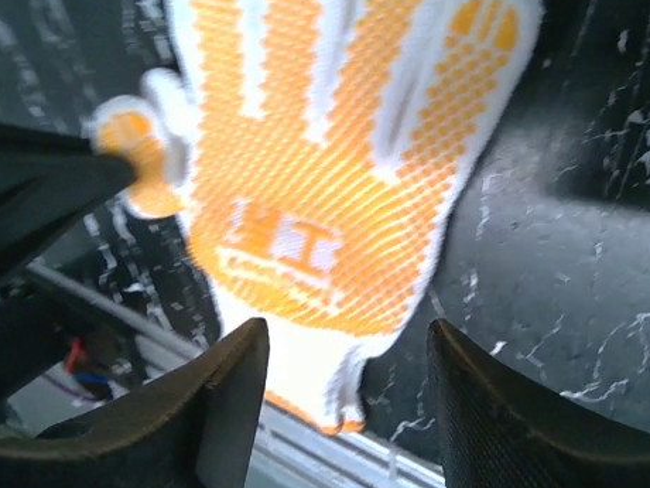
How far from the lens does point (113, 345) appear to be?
401 millimetres

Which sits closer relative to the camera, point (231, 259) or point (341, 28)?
point (341, 28)

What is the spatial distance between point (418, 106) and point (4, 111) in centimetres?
28.6

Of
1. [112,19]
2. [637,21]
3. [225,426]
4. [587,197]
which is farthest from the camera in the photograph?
[112,19]

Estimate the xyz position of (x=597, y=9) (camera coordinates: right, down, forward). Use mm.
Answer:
(67, -57, 132)

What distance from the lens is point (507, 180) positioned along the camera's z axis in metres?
0.17

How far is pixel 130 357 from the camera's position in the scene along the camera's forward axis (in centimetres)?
39.6

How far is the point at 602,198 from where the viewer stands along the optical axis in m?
0.15

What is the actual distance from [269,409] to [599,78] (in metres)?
0.26

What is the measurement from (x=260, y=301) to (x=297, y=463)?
6.40 inches

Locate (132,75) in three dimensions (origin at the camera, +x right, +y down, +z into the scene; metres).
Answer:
(-0.085, -0.074, 0.252)

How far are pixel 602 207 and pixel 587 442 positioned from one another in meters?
0.11

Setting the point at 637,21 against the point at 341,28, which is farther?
the point at 341,28

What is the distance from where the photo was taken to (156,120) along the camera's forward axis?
0.766 feet

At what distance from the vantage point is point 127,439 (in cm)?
7.0

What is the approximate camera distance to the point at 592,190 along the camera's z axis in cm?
15.4

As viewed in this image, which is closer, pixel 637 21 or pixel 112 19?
pixel 637 21

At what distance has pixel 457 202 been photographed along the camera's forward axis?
0.18 meters

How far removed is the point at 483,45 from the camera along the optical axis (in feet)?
0.45

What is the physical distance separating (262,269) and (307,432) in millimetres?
144

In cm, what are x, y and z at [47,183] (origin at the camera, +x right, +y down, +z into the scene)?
(-11.0, -2.4, 22.7)

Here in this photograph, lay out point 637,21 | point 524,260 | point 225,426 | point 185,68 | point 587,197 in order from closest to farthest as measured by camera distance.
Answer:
point 225,426 < point 637,21 < point 587,197 < point 524,260 < point 185,68

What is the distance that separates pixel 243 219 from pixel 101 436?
0.483 feet
